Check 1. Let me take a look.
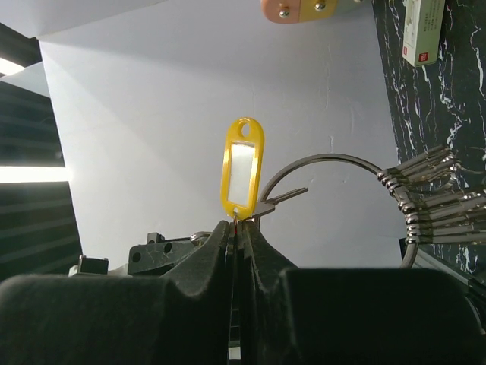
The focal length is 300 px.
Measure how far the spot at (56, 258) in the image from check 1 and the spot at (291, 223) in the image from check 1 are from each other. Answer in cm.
Approx. 228.5 cm
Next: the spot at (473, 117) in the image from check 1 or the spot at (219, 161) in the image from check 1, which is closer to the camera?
The spot at (473, 117) in the image from check 1
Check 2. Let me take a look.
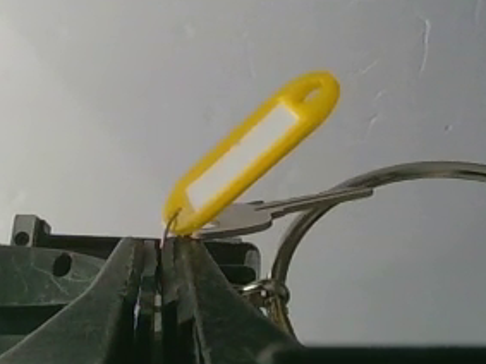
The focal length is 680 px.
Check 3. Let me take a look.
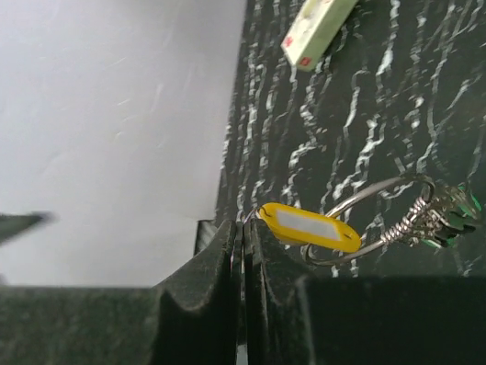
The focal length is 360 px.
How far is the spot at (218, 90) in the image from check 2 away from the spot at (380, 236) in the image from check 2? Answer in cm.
Approx. 25.5 cm
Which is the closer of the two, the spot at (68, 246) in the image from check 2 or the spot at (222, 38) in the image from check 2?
The spot at (68, 246) in the image from check 2
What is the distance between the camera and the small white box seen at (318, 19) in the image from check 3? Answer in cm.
Approx. 44.5 cm
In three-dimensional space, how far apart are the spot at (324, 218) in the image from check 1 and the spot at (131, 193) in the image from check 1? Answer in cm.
Approx. 55.5 cm
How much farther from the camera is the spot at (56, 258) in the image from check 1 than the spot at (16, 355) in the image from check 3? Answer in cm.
232.1 cm
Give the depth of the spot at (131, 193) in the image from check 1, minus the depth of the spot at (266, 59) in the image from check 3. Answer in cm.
25.5 cm
